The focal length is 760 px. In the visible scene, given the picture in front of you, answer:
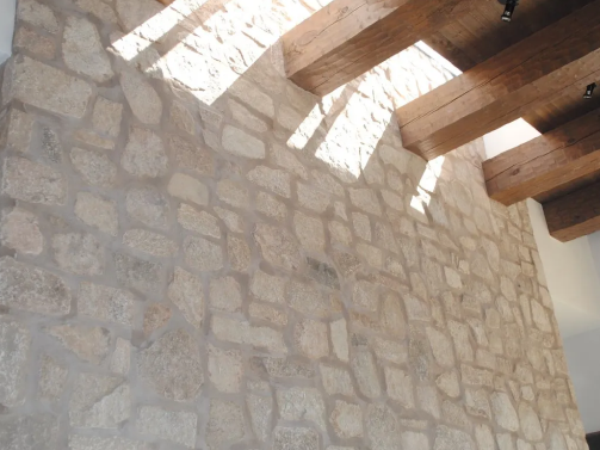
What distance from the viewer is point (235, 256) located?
2851 millimetres

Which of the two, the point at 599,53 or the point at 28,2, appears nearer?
the point at 28,2

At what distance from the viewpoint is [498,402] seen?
3965 mm

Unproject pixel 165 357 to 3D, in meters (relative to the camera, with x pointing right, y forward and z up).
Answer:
(-0.44, 2.46, -0.43)

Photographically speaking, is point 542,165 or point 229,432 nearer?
point 229,432

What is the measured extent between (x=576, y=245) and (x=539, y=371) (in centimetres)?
168

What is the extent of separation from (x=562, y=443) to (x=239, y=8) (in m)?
3.00

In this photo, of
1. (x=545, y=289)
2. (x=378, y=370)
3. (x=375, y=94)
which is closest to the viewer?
(x=378, y=370)

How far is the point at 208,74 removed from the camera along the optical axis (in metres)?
3.08

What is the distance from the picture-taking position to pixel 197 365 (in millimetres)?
2542

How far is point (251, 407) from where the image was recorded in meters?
2.66

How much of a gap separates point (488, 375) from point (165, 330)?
2.12m

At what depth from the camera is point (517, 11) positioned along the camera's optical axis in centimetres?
385

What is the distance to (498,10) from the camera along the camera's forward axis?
12.7 ft

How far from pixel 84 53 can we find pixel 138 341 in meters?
1.02

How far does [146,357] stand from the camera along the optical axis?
2404mm

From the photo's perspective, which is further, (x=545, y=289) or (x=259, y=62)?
(x=545, y=289)

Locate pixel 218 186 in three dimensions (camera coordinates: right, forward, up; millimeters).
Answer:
(-313, 2912, 147)

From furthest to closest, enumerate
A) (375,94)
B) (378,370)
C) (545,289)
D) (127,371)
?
(545,289), (375,94), (378,370), (127,371)

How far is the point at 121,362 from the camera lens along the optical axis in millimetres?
2327

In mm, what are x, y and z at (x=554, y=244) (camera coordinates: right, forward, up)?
(1854, 5558, -139)

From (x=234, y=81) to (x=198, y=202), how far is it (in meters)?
0.67

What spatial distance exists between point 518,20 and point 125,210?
2433 mm
